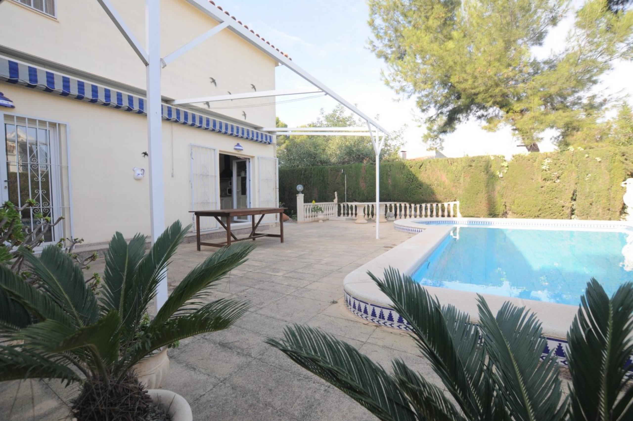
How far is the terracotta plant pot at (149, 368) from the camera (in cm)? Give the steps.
Opposite edges: (137, 378), (169, 360)
Real size: about 19.4 cm
Size in the image = sqrt((169 - 137)^2 + (378 - 360)^2) = 37 px
Focal length: about 310 px
Distance = focal length * real size / size in the image = 310 * 19.4 / 37 = 162.5 cm
